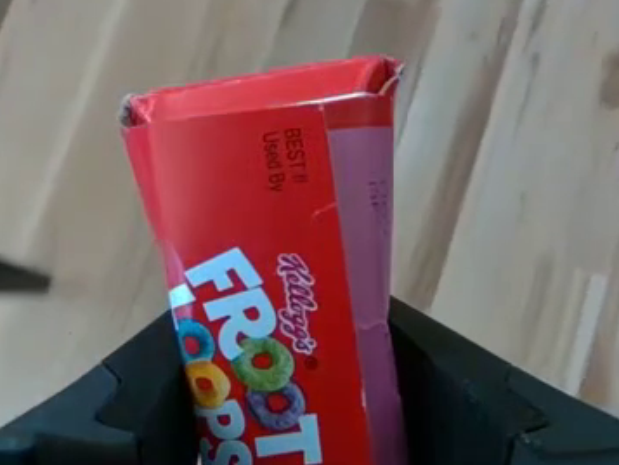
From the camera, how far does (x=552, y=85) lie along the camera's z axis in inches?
13.36

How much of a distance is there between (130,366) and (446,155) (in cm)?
28.4

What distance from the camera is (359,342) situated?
2.82 inches

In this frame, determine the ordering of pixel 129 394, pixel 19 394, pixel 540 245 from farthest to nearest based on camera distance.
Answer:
pixel 540 245
pixel 19 394
pixel 129 394

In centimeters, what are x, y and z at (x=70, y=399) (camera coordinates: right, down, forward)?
(-2.8, 1.9, 6.2)

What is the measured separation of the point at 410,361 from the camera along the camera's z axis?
0.280ft

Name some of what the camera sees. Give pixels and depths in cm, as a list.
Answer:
- red-pink cereal box (276, 288): 7.0 cm

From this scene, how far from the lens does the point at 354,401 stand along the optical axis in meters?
0.071

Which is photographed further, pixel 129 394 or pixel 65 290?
pixel 65 290

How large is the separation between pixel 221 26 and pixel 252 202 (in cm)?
28.6

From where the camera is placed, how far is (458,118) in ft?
1.091

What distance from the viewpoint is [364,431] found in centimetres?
7.2

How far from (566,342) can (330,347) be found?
0.292m

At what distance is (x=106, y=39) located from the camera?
0.319 meters

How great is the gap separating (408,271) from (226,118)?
0.262 m

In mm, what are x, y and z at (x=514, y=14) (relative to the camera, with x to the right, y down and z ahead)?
(119, -128, 342)

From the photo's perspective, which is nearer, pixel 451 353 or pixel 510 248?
pixel 451 353

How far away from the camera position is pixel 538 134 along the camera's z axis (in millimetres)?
336
